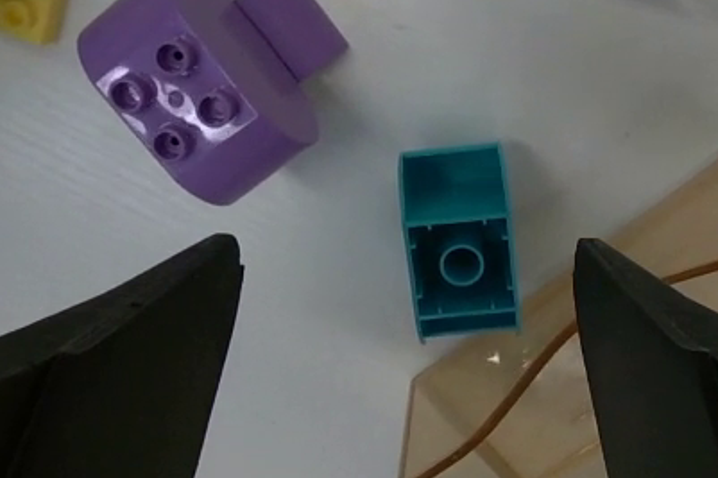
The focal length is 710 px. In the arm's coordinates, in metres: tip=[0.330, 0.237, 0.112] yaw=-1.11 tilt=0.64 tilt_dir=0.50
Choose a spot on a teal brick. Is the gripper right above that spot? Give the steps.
Teal brick: pixel (462, 247)
Spot straight below the gripper: (422, 170)
Offset right in the picture ≈ 0.013 m
Offset up in the picture ≈ -0.019 m
Picture right, in the arm's axes = (cos(yaw), sin(yaw)) = (cos(-1.11), sin(-1.11)) = (0.445, -0.896)
Picture up, in the arm's axes = (-sin(yaw), cos(yaw)) = (0.896, 0.445)
Move = offset right × picture right + offset up × picture up = 0.013 × (0.445, -0.896) + (-0.019) × (0.896, 0.445) = (-0.011, -0.020) m
Target = tip + move = (0.330, 0.237) + (-0.011, -0.020) = (0.319, 0.217) m
Length of the move = √((-0.011)² + (-0.020)²) = 0.023 m
Lined up (within 0.02 m)? 0.023 ≥ 0.02, so no
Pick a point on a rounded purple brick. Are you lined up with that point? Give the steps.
Rounded purple brick: pixel (201, 88)
Spot straight below the gripper: (422, 170)
Offset right in the picture ≈ -0.052 m
Offset up in the picture ≈ 0.030 m
Picture right, in the arm's axes = (cos(yaw), sin(yaw)) = (cos(-1.11), sin(-1.11)) = (0.445, -0.896)
Picture up, in the arm's axes = (-sin(yaw), cos(yaw)) = (0.896, 0.445)
Move = offset right × picture right + offset up × picture up = -0.052 × (0.445, -0.896) + 0.030 × (0.896, 0.445) = (0.004, 0.060) m
Target = tip + move = (0.330, 0.237) + (0.004, 0.060) = (0.334, 0.297) m
Length of the move = √(0.004² + 0.060²) = 0.060 m
Lined up (within 0.02 m)? 0.060 ≥ 0.02, so no
